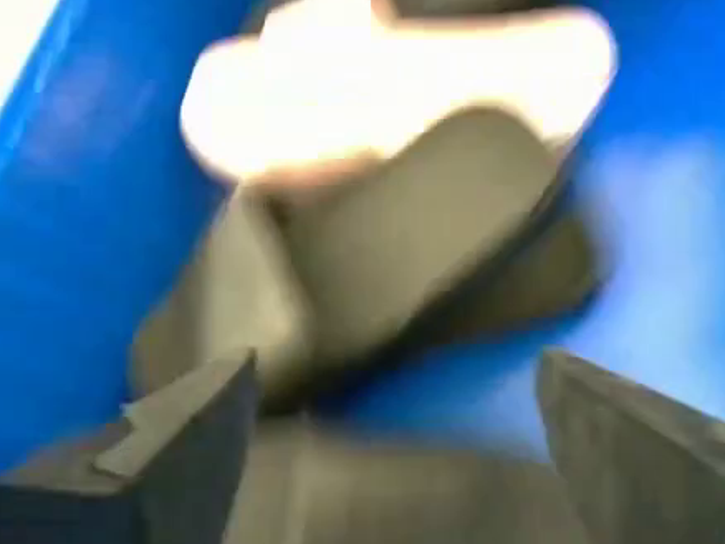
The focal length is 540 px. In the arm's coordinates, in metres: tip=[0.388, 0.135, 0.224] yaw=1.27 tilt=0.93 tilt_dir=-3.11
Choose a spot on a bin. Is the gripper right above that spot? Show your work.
Bin: pixel (720, 164)
Where the gripper would land: (508, 468)
Offset right in the picture ≈ 0.126 m
Offset up in the picture ≈ 0.154 m
Picture right, in the arm's axes = (cos(yaw), sin(yaw)) = (cos(1.27), sin(1.27)) = (0.296, 0.955)
Picture up, in the arm's axes = (-sin(yaw), cos(yaw)) = (-0.955, 0.296)
Move = offset right × picture right + offset up × picture up = 0.126 × (0.296, 0.955) + 0.154 × (-0.955, 0.296) = (-0.110, 0.166) m
Goal = tip + move = (0.388, 0.135) + (-0.110, 0.166) = (0.278, 0.301) m
Length of the move = √((-0.110)² + 0.166²) = 0.199 m
Lined up (within 0.02 m)? 0.199 ≥ 0.02, so no
